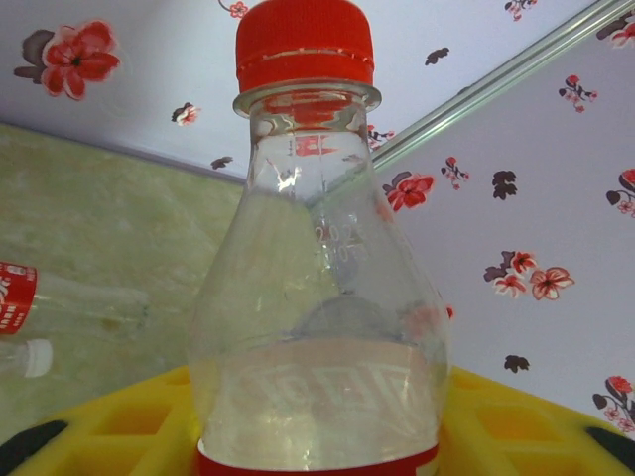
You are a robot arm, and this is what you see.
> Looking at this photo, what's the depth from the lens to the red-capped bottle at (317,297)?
About 7.0 centimeters from the camera.
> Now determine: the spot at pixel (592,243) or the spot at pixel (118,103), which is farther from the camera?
The spot at pixel (592,243), by depth.
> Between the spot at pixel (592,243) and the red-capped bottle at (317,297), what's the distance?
Straight line: 75.3 centimeters.
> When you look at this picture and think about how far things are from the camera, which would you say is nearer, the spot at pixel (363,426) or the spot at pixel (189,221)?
That's the spot at pixel (363,426).
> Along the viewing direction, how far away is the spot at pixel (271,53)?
It's 8.3 centimeters away.
